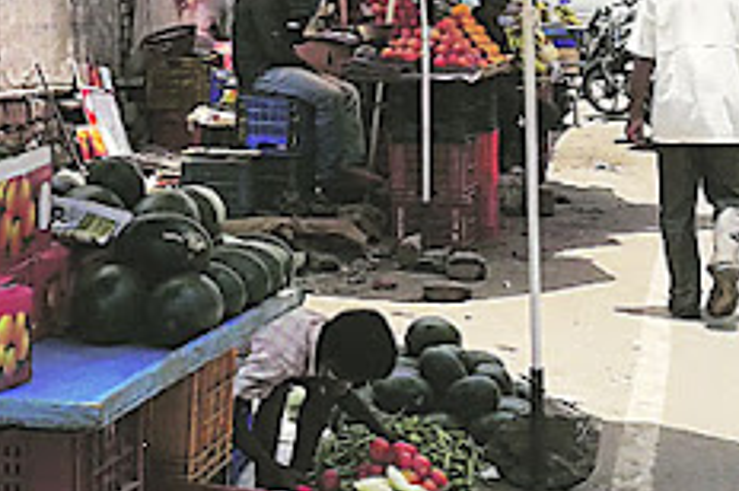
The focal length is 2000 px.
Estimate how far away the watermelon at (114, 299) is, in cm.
495.3
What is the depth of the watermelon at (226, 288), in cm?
523.8
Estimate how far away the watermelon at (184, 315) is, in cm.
490.6
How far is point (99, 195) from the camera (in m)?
5.832
